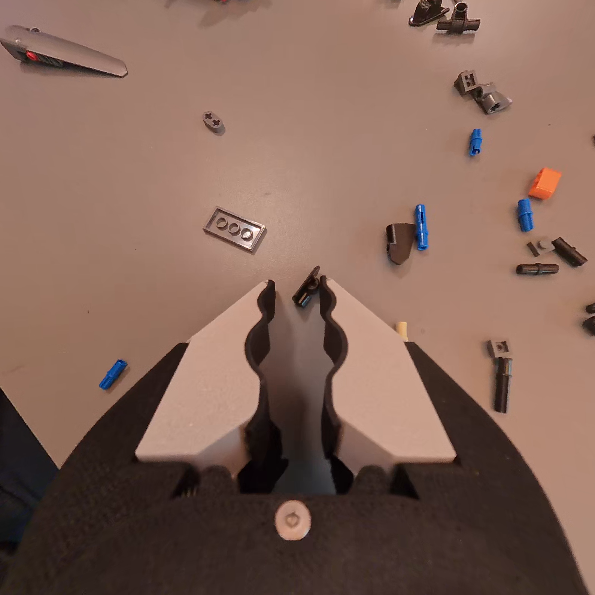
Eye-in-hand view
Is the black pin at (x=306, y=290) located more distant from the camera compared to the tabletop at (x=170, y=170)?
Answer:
no
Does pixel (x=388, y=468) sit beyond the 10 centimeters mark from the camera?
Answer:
no
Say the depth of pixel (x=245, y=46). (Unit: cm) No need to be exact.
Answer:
21
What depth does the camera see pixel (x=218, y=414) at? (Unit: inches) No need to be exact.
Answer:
3
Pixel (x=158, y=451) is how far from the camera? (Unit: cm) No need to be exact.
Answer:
6
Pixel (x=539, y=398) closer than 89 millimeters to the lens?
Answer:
no
